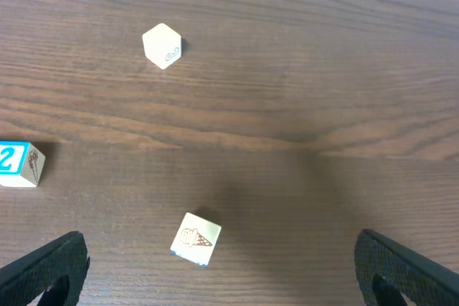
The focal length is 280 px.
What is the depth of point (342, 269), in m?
0.24
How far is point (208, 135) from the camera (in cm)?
28.0
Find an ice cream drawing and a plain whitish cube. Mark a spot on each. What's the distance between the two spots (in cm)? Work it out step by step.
Ice cream drawing: pixel (191, 238), depth: about 20.7 cm
Plain whitish cube: pixel (161, 39), depth: about 28.9 cm
Offset across the image: about 18.7 cm
Depth offset = 28.9 - 20.7 = 8.2 cm
Total distance = sqrt(offset across the image^2 + depth offset^2) = sqrt(18.7^2 + 8.2^2) = 20.4 cm
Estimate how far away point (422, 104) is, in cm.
32.7
